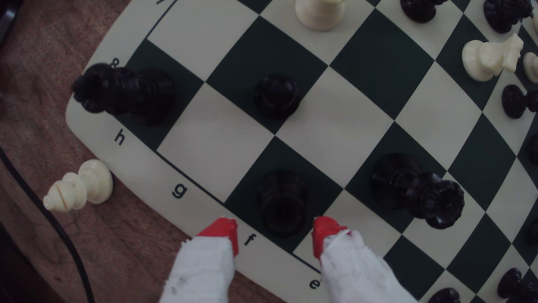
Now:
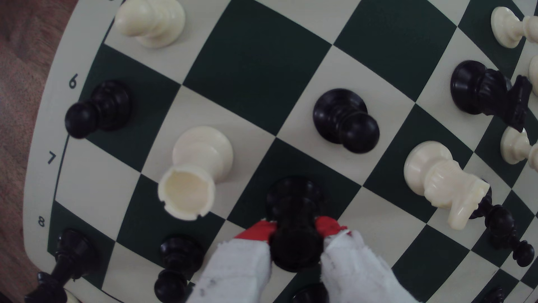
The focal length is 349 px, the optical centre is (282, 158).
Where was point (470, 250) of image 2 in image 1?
[516, 157]
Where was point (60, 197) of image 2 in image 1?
[153, 35]
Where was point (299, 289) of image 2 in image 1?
[383, 158]
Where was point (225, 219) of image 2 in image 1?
[329, 65]
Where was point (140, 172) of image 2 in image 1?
[259, 13]
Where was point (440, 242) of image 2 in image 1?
[494, 136]
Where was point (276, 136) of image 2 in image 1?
[377, 6]
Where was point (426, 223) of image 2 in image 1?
[483, 112]
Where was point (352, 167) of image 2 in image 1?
[429, 44]
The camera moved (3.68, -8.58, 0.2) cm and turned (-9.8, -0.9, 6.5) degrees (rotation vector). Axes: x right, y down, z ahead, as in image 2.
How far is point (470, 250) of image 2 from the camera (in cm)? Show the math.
In image 1: (516, 157)
Lens distortion: too large to triangulate
Depth: about 14.1 cm
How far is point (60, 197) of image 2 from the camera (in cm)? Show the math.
In image 1: (153, 35)
Lens distortion: too large to triangulate
Depth: about 12.1 cm
